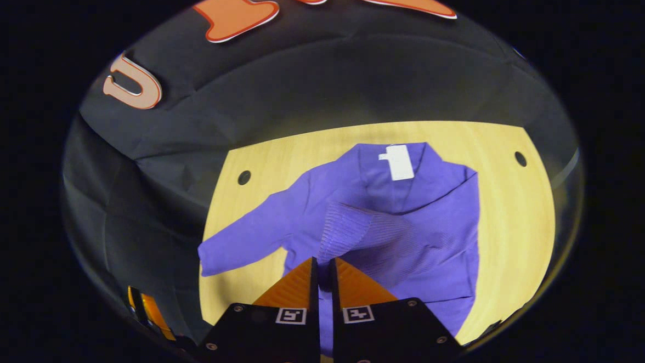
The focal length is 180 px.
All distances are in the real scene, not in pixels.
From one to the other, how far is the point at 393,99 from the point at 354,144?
16.9 cm

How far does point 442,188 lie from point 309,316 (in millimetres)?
373

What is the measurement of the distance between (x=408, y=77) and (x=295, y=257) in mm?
479

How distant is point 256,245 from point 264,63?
17.27 inches

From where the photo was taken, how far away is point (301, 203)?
40.2cm

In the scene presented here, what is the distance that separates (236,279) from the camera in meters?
0.353

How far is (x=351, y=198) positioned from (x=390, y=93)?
27.0 cm

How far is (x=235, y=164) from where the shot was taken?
0.561 m

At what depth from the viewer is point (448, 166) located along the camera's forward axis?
330mm

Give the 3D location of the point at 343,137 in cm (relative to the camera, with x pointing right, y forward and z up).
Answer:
(5.8, 47.3, 13.8)

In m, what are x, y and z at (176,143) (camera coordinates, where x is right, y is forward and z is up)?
(-0.475, 0.423, 0.151)

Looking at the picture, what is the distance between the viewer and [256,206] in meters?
0.444

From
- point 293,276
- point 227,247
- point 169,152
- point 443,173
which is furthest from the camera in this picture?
point 169,152

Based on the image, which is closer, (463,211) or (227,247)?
(463,211)

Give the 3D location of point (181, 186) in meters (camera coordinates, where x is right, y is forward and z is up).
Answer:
(-0.661, 0.642, -0.015)

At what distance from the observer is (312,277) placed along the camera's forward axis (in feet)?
0.338

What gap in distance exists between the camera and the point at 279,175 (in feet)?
1.546

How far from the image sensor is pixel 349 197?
1.198 feet

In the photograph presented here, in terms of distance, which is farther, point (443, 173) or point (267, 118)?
point (267, 118)

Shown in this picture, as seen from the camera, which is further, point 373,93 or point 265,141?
point 265,141

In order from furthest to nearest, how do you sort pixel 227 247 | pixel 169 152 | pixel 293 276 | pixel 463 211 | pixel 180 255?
pixel 180 255 > pixel 169 152 > pixel 227 247 > pixel 463 211 > pixel 293 276

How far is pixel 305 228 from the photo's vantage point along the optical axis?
371 millimetres

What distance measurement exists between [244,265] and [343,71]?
527 mm
